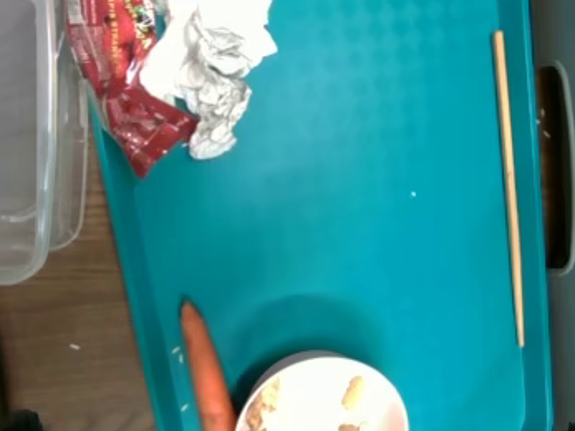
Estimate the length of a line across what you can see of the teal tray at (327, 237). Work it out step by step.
Physical size ≈ 30.2 cm
Edge pixels: (120, 257), (541, 225)
Size in the image = √((541 − 120)² + (257 − 225)²) = 422 px
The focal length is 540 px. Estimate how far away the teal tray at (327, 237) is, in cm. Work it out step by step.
Depth = focal length × physical size ÷ size in the image = 540 × 30.2 ÷ 422 = 38.6 cm
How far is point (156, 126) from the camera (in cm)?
33.0
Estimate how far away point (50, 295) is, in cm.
36.5
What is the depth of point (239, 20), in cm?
33.8
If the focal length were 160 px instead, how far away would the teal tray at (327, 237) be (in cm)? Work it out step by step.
Depth = focal length × physical size ÷ size in the image = 160 × 30.2 ÷ 422 = 11.5 cm
